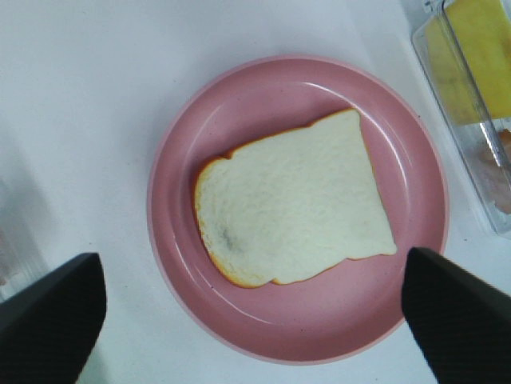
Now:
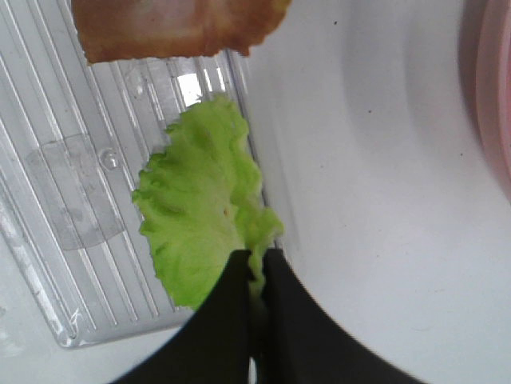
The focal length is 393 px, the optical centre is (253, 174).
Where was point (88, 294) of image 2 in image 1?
out of view
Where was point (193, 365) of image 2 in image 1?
on the gripper
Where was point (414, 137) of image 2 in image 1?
[157, 294]
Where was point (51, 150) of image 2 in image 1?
out of view
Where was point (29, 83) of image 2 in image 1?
out of view
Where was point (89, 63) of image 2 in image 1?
out of view
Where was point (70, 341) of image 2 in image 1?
out of view
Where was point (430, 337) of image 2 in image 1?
out of view
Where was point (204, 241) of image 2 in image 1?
out of view
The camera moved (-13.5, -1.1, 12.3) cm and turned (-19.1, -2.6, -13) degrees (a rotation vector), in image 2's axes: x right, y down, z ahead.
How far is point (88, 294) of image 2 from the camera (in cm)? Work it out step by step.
Match in image 1: out of view, so can't triangulate
Depth by eye ~ 19.7 cm
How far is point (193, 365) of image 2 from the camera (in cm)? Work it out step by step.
Match in image 1: it moves with the camera, so can't triangulate
Depth by eye ~ 6.4 cm
